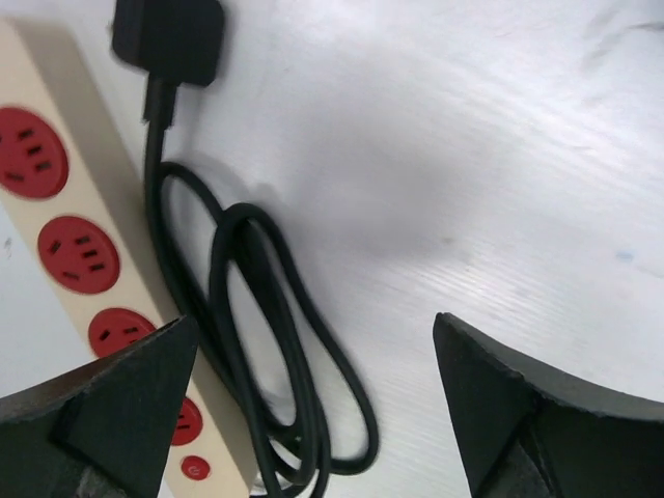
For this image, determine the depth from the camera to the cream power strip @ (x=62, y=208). Approximately 16.5cm.
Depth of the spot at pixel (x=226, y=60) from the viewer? Approximately 16.6cm.
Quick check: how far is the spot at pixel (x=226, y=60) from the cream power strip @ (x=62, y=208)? Approximately 9.1cm.
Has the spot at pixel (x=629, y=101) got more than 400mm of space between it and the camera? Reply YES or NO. NO.
